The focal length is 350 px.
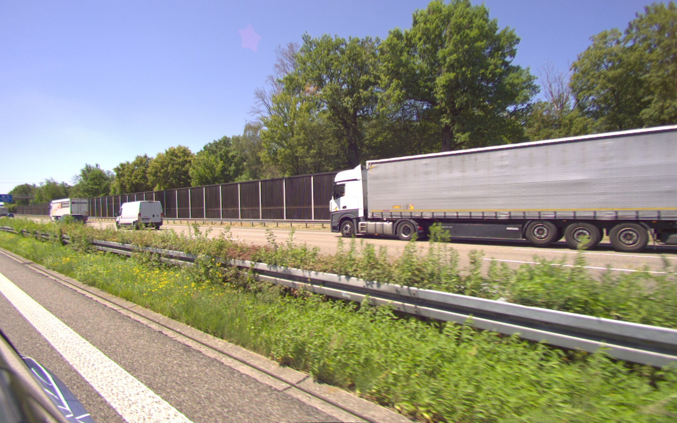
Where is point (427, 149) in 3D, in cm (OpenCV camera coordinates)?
(1097, -688, 4071)

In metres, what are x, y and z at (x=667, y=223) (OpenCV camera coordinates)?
(10.80, 0.42, 11.36)

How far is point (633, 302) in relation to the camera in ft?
9.00

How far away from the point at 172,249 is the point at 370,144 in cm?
4132

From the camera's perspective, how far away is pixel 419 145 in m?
44.6

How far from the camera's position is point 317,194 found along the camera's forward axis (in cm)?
3264

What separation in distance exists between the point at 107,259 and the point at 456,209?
13.1 metres

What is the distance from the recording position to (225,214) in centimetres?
4294

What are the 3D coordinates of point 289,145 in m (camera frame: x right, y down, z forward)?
(-4.39, -6.33, 35.25)

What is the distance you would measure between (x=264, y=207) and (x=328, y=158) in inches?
376

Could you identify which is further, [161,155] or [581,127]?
[161,155]

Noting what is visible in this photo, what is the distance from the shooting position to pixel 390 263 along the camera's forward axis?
31.5 feet

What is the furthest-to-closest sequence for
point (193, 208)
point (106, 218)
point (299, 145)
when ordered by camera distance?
1. point (106, 218)
2. point (193, 208)
3. point (299, 145)

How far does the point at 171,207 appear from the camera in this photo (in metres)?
28.9

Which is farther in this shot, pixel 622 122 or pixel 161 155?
pixel 161 155

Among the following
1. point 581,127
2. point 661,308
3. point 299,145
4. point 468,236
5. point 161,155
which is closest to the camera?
point 661,308

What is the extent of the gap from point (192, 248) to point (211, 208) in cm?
3997

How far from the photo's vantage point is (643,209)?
11481mm

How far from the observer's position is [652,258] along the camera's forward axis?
406 inches

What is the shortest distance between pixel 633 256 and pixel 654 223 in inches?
73.6

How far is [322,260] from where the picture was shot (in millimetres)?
10492

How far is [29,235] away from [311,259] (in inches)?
669

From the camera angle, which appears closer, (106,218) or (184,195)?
(184,195)
